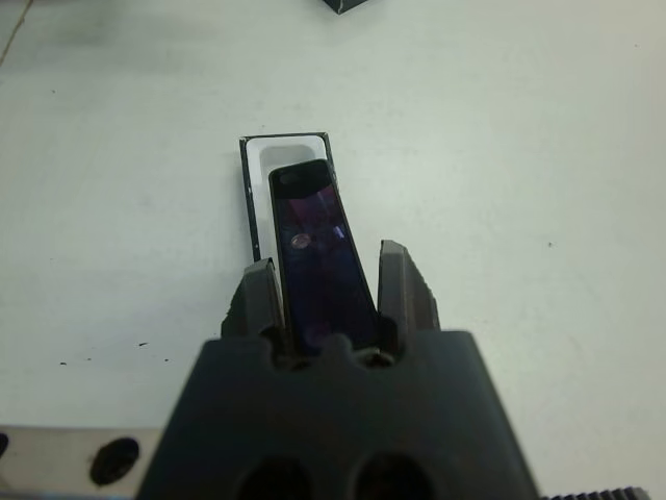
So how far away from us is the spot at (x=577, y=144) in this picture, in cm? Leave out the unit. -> 23.2
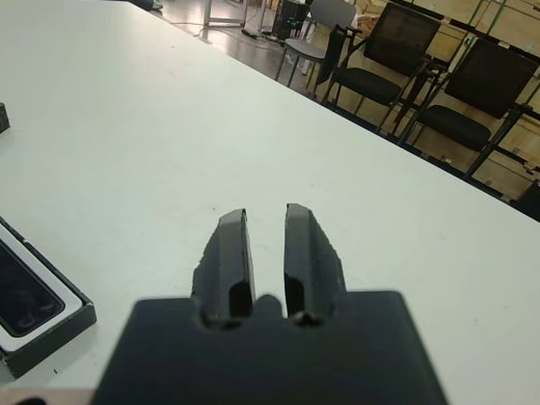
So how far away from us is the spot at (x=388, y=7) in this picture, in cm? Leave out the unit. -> 222.7
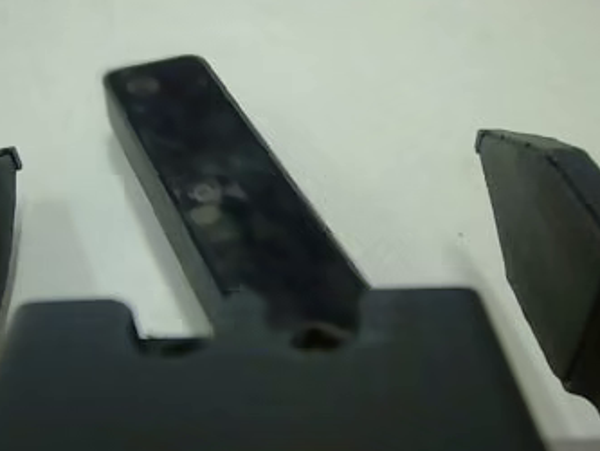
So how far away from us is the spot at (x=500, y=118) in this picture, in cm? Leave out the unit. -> 16.2
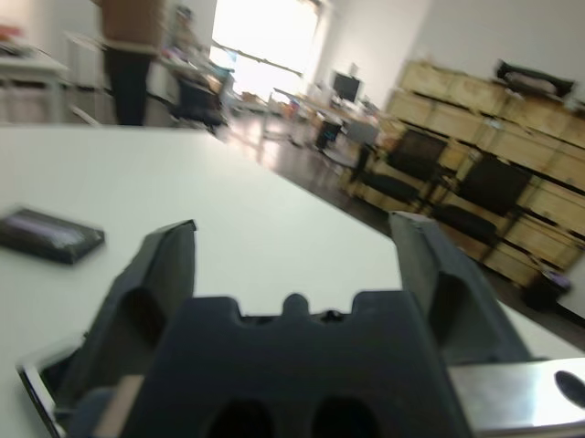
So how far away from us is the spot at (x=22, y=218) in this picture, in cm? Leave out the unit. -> 31.8
